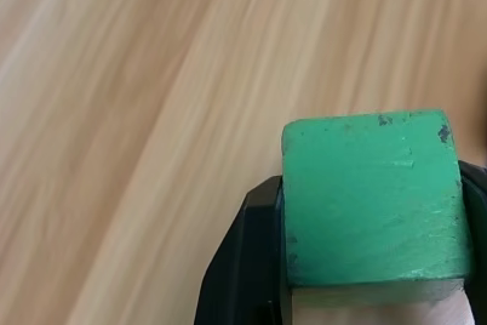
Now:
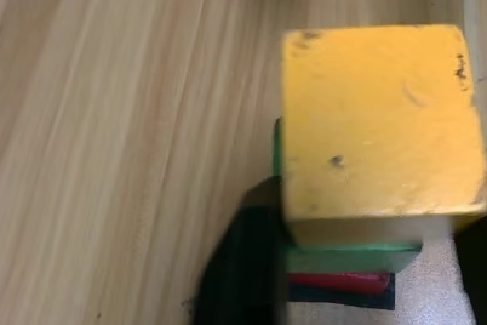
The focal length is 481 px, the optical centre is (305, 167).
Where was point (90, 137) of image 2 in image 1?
[288, 12]
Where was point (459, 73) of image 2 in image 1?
moved
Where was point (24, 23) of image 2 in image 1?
out of view
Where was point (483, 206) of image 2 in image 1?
moved
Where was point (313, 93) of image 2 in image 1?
moved
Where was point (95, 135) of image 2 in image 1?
[293, 10]
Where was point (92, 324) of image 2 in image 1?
hidden
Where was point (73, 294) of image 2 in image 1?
[264, 152]
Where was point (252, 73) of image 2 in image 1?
out of view
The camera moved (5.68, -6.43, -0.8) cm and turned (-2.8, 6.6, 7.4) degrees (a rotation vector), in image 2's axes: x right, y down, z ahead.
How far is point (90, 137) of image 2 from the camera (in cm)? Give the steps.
In image 1: (288, 12)
Lens distortion: small
Corrected for the turn = (288, 12) rotated by (2.8, -6.6, -7.4) degrees = (209, -9)
Shift in y = -9 - 137 = -146 px
Pixels from centre = -9 - 167 = -176 px
Depth = (focal length * move down - pixels from centre * move ahead) / shift = (481 * (-6.43) - (-176) * (-0.8)) / (-146) = (-3092.83 - 140.8) / (-146) = -3233.63 / (-146) = 22.1 cm
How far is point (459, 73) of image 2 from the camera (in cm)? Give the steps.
In image 1: it moved, so can't triangulate
Depth by eye: about 10.3 cm
